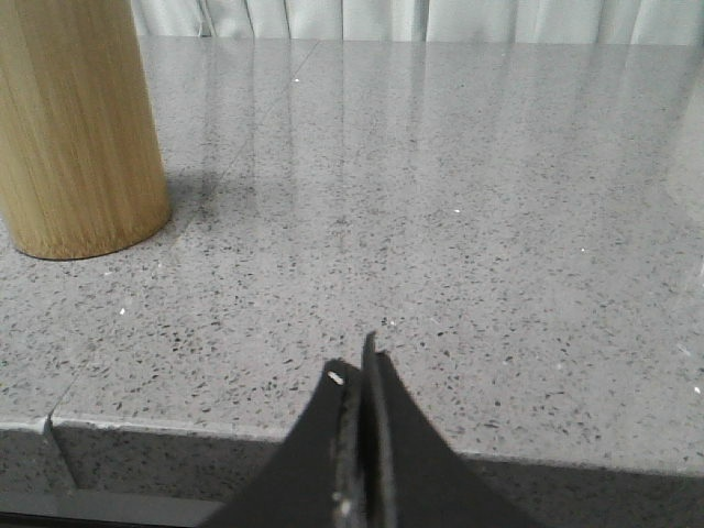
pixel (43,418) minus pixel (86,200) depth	-0.070 m
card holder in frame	no
